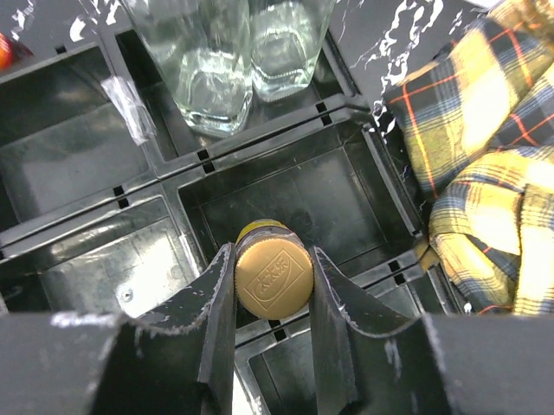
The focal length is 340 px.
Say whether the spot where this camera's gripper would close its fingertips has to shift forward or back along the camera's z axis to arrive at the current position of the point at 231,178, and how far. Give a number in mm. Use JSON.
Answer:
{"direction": "forward", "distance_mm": 113}

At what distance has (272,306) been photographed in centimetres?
11.8

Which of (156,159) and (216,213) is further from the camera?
(216,213)

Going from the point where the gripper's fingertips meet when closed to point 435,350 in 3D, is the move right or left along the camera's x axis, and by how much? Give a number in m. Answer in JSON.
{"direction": "right", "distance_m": 0.016}

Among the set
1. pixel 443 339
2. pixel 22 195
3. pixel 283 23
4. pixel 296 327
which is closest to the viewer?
pixel 443 339

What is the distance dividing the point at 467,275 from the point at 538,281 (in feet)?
0.166

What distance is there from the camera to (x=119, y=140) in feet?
1.024

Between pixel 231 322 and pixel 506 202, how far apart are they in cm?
27.4

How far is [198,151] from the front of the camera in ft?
0.754

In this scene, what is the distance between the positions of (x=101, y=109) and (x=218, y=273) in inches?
10.95

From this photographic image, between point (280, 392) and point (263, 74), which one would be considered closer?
point (263, 74)

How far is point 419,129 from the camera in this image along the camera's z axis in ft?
0.907

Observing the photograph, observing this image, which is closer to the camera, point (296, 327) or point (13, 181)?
point (296, 327)

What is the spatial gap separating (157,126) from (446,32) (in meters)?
0.292

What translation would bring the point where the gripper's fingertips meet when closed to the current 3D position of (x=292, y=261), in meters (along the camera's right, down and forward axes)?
(0.006, -0.002, -0.032)

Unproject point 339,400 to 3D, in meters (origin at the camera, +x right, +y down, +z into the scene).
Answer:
(0.012, 0.038, 0.067)

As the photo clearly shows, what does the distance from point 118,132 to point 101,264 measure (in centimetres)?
12.1

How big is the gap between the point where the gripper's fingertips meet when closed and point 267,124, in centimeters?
11.7

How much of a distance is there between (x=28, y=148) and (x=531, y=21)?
469mm

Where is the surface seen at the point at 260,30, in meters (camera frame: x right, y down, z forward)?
(-0.015, -0.139, 0.259)

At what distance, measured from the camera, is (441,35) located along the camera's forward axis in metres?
0.332

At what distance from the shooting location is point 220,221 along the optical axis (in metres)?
0.304

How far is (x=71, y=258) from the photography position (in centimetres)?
29.8

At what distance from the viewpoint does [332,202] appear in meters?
0.311

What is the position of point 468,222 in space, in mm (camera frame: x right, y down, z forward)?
(146, 9, 261)

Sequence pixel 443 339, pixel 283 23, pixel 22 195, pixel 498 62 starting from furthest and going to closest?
pixel 22 195, pixel 498 62, pixel 283 23, pixel 443 339

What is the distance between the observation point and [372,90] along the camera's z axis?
12.82 inches
